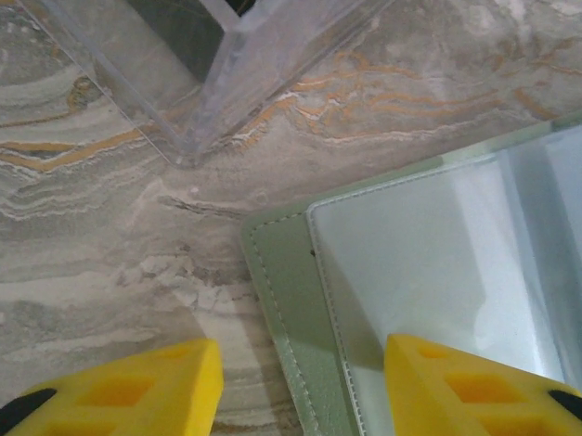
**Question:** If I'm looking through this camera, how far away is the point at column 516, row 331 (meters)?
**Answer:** 0.10 m

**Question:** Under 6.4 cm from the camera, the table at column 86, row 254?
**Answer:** no

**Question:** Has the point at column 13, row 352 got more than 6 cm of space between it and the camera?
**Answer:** yes

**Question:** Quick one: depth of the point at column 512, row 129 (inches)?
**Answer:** 4 in

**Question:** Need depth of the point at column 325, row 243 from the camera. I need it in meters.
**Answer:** 0.10 m

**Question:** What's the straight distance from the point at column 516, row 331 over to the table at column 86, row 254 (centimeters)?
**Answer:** 12 cm

